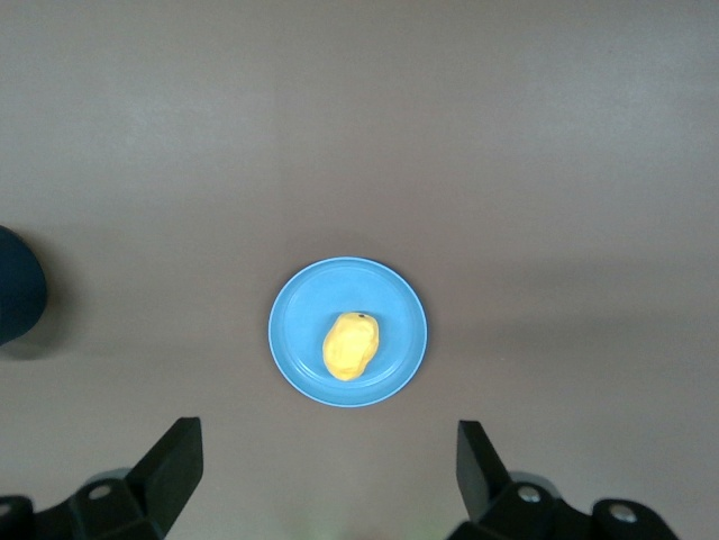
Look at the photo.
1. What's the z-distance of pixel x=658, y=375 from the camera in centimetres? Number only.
56.4
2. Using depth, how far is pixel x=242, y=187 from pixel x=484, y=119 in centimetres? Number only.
29.9
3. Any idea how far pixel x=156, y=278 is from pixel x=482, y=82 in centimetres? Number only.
46.4
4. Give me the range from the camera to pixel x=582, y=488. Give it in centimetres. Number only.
60.3
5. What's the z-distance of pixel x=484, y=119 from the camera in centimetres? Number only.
50.5
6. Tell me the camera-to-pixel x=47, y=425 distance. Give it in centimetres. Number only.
60.3
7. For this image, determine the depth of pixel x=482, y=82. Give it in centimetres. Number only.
49.6
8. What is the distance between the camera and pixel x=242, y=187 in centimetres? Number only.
52.8
